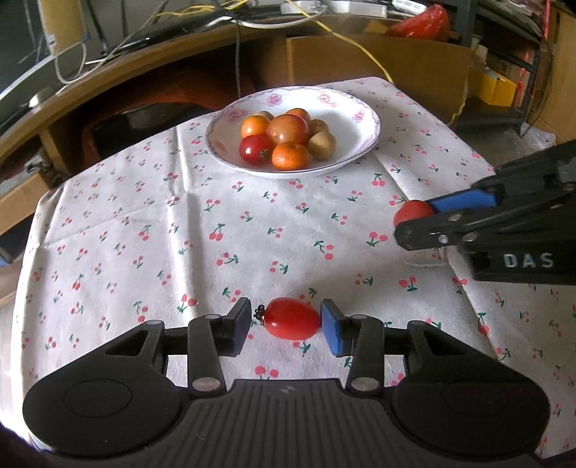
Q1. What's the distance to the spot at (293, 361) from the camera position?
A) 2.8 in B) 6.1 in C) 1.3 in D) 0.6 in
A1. B

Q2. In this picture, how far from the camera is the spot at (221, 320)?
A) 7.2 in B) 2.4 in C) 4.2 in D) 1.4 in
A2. C

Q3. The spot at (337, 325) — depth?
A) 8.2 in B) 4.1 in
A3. B

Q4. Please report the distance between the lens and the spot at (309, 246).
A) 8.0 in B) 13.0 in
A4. A

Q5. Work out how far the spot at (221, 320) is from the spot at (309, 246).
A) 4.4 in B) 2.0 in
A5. A

